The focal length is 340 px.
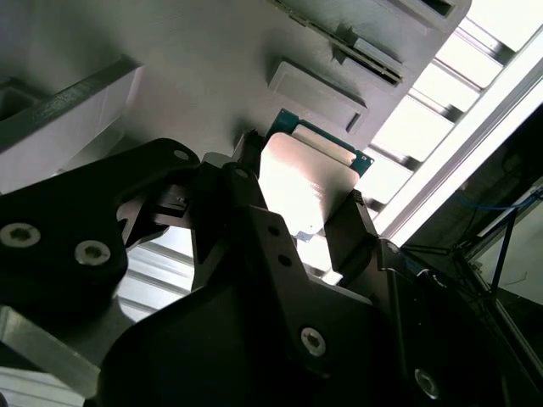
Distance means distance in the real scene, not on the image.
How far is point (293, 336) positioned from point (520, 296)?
175.3 cm

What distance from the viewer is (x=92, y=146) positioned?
0.22m

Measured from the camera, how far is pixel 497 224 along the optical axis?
1083 mm

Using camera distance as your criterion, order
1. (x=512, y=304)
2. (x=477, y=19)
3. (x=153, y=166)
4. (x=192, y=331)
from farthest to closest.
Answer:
(x=512, y=304) > (x=477, y=19) > (x=153, y=166) > (x=192, y=331)

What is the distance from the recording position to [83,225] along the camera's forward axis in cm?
7.2

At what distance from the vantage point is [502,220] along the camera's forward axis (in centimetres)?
99.2

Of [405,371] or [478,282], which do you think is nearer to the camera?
[405,371]

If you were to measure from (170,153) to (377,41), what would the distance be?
13.4cm

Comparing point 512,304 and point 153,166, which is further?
point 512,304

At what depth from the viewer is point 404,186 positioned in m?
0.24

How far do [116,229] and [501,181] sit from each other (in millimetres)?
1379

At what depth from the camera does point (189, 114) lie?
0.673ft

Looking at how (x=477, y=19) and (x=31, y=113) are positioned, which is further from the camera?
(x=477, y=19)

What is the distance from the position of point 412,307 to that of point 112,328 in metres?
0.07

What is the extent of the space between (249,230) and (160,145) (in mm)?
46

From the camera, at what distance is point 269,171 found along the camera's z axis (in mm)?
147

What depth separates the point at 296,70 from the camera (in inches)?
7.05

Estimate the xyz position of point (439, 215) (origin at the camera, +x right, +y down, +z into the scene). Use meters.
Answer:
(0.639, 0.056, 1.259)

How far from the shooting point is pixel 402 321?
0.272 ft

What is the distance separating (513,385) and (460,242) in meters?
1.32

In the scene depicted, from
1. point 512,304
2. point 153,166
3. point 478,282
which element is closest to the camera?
point 153,166

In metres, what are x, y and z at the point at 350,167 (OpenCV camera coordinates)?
(0.037, -0.015, 0.153)

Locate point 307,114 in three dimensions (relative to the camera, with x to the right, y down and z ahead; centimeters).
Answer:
(2.2, -5.2, 20.2)
